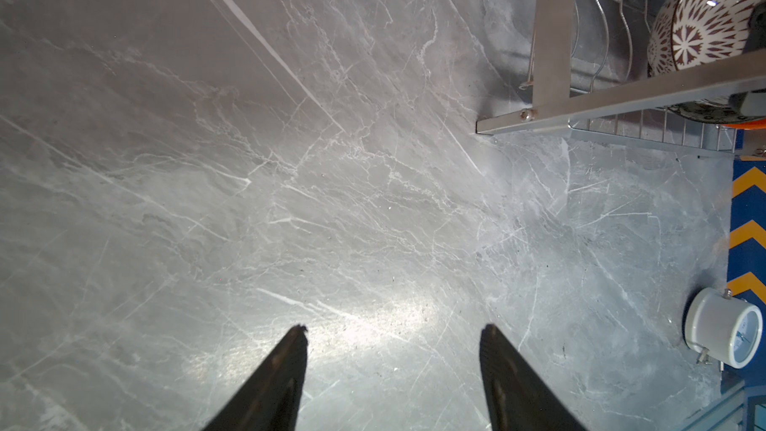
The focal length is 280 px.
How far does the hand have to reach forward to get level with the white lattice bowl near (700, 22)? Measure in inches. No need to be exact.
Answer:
9 inches
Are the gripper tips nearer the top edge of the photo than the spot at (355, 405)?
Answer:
yes
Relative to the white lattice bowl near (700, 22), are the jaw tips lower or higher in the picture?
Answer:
lower
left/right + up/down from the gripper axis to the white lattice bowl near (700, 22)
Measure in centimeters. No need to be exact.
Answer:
29 centimeters to the right and 9 centimeters up
